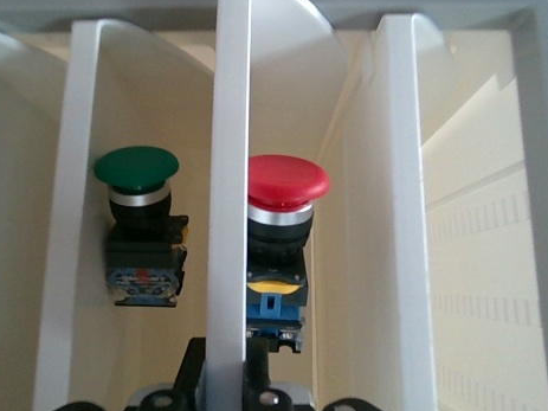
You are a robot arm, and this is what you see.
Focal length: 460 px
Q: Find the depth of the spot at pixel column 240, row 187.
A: 15.9 cm
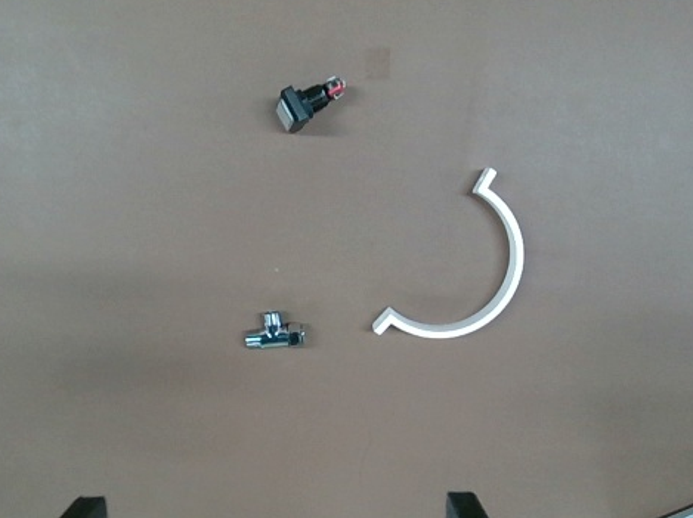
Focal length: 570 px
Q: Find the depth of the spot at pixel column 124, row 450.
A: 60.6 cm
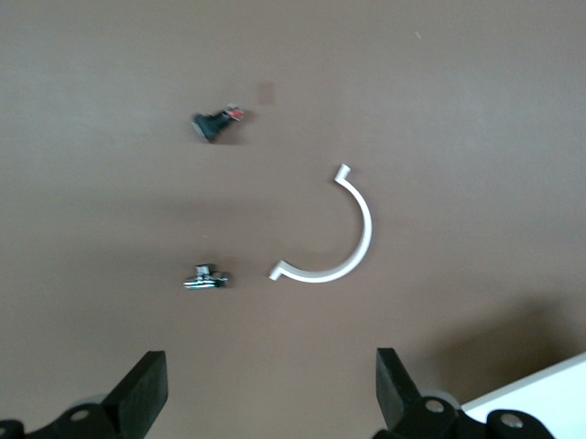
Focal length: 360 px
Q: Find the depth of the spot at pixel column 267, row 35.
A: 47.5 cm
